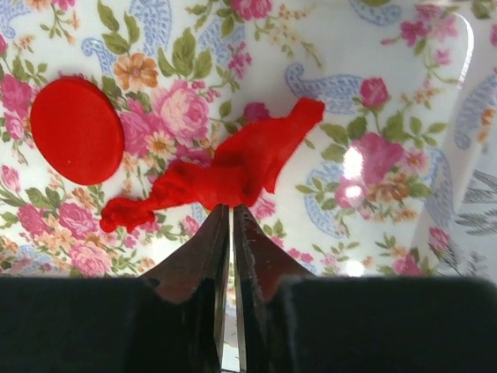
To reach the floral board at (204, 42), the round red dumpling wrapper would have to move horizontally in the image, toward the right.
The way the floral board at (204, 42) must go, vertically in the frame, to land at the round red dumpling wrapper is down.
